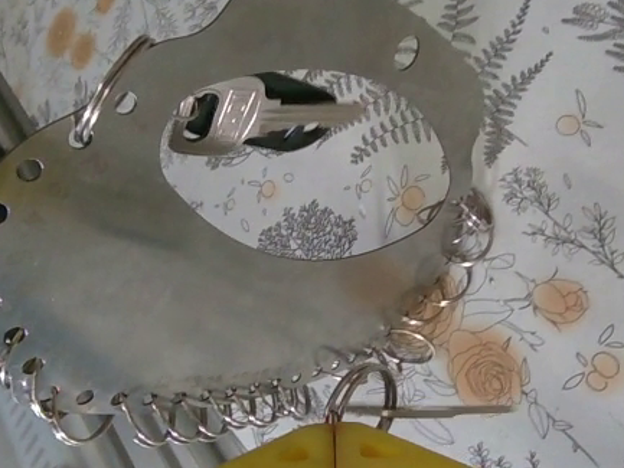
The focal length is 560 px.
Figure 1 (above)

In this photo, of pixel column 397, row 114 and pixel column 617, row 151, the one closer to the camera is pixel column 617, row 151.
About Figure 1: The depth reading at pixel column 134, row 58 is 0.107 meters.
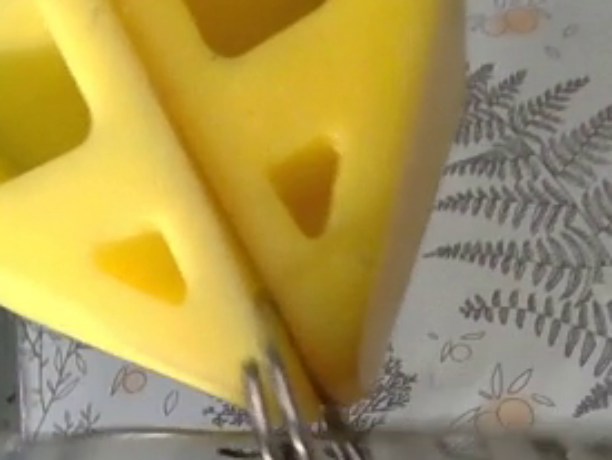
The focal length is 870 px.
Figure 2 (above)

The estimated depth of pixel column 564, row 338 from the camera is 0.259 meters.
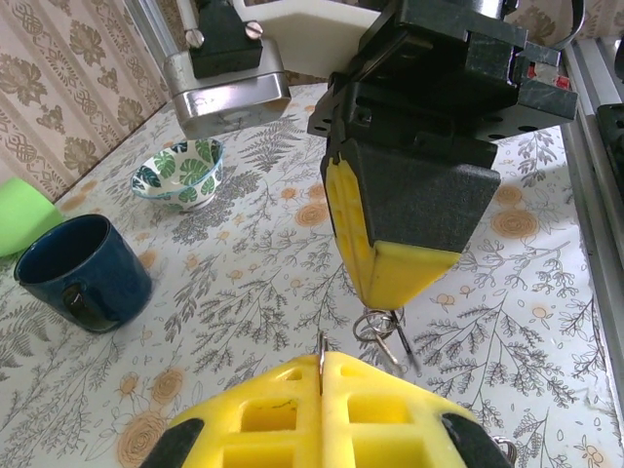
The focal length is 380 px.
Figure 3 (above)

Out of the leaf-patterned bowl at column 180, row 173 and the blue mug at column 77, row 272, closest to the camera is the blue mug.
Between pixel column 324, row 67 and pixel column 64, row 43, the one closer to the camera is pixel column 324, row 67.
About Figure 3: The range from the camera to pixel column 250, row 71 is 0.126 meters.
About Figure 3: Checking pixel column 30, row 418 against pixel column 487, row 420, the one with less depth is pixel column 487, row 420.
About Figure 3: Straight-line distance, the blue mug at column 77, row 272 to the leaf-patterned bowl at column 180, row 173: 0.237 meters.
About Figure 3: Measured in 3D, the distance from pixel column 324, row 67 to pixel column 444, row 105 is 0.048 meters.
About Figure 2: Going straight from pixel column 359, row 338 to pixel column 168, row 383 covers 0.211 meters.
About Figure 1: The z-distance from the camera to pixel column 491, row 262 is 0.215 meters.
